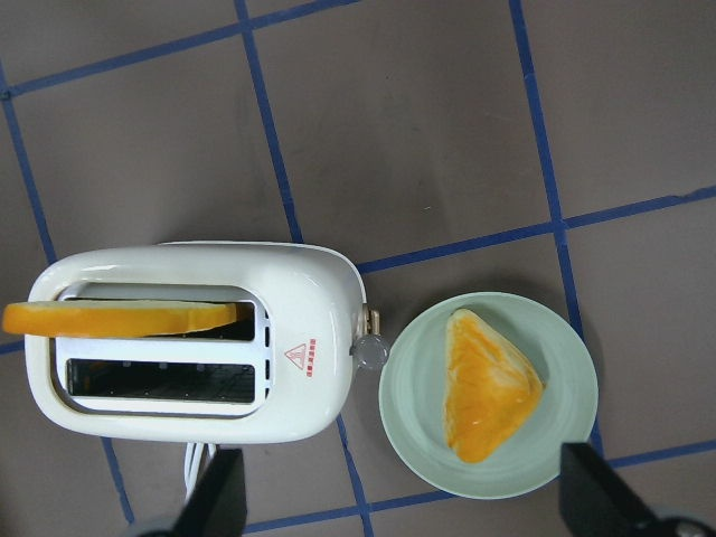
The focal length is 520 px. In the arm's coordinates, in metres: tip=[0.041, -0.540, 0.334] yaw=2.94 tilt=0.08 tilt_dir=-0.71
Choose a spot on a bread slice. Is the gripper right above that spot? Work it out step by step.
Bread slice: at (493, 392)
Where the gripper would land: (397, 302)
Offset right in the picture ~ 0.082 m
Offset up in the picture ~ -0.071 m
Picture right, in the arm's axes = (cos(yaw), sin(yaw)) = (cos(2.94), sin(2.94)) = (-0.980, 0.200)
Picture up, in the arm's axes = (-sin(yaw), cos(yaw)) = (-0.200, -0.980)
Move = offset right * picture right + offset up * picture up = 0.082 * (-0.980, 0.200) + (-0.071) * (-0.200, -0.980) = (-0.066, 0.086) m
Goal = tip + move = (0.041, -0.540) + (-0.066, 0.086) = (-0.025, -0.454) m
Length of the move = sqrt((-0.066)**2 + 0.086**2) = 0.108 m
Lined up (within 0.02 m)? 0.108 >= 0.02, so no
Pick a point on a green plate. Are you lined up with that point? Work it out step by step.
Green plate: at (526, 463)
Where the gripper would land: (397, 302)
Offset right in the picture ~ 0.121 m
Offset up in the picture ~ -0.156 m
Picture right, in the arm's axes = (cos(yaw), sin(yaw)) = (cos(2.94), sin(2.94)) = (-0.980, 0.200)
Picture up, in the arm's axes = (-sin(yaw), cos(yaw)) = (-0.200, -0.980)
Move = offset right * picture right + offset up * picture up = 0.121 * (-0.980, 0.200) + (-0.156) * (-0.200, -0.980) = (-0.087, 0.177) m
Goal = tip + move = (0.041, -0.540) + (-0.087, 0.177) = (-0.046, -0.363) m
Length of the move = sqrt((-0.087)**2 + 0.177**2) = 0.197 m
Lined up (within 0.02 m)? 0.197 >= 0.02, so no
